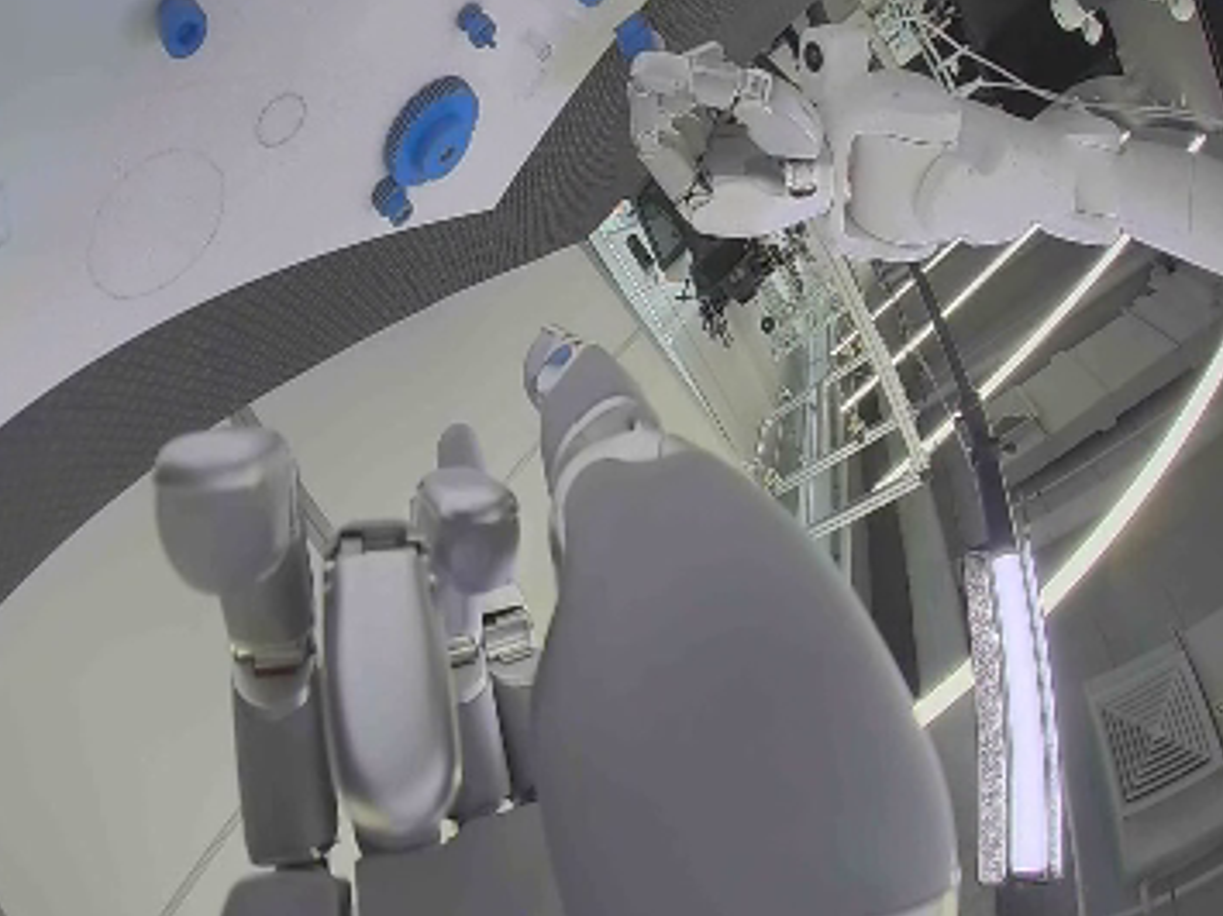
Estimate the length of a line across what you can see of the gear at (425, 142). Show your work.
True span: about 6.1 cm
Edge pixels: (399, 183), (466, 83)
Apparent span = sqrt((466 - 399)^2 + (183 - 83)^2) = 120 px
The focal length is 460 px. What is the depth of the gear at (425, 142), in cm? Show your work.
Distance = focal length * true span / apparent span = 460 * 6.1 / 120 = 23.4 cm
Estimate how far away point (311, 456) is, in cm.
91.6
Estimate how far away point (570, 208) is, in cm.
58.6
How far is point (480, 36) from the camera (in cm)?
17.8
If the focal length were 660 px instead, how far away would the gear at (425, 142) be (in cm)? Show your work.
Distance = focal length * true span / apparent span = 660 * 6.1 / 120 = 33.5 cm
